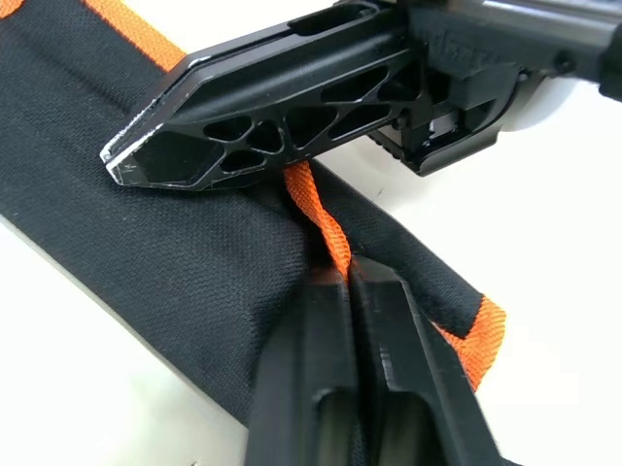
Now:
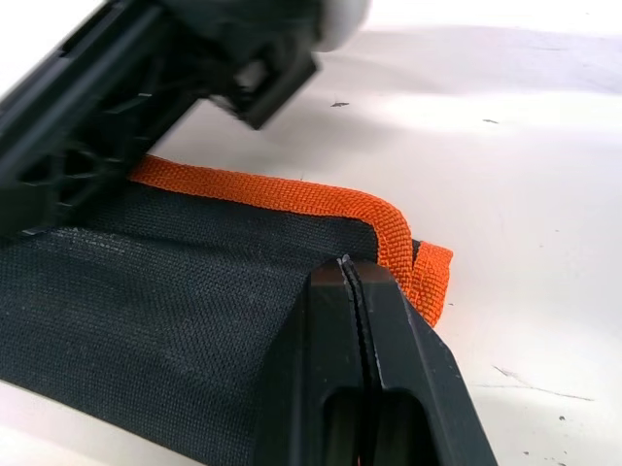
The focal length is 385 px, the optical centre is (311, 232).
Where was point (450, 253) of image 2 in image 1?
[504, 314]
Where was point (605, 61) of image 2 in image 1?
out of view
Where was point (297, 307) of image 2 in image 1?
on the gripper
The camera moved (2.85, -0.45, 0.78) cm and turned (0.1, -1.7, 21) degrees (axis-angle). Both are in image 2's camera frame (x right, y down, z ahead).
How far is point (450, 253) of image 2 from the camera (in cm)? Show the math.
Same point in image 1: (504, 314)
Lens distortion: small
With the camera's turn undone = (504, 314) rotated by (-0.1, 1.7, -21) degrees = (535, 238)
Disparity in x = 535 - 450 = 85 px
Pixels from centre = 535 - 311 = 224 px
Depth = (focal length · move right - pixels from centre · move ahead) / disparity = (385 · 2.85 - 224 · 0.78) / 85 = (1097.25 - 174.72) / 85 = 922.53 / 85 = 10.9 cm
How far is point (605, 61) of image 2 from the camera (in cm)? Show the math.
Same point in image 1: out of view, so can't triangulate
Estimated depth ≈ 16.2 cm
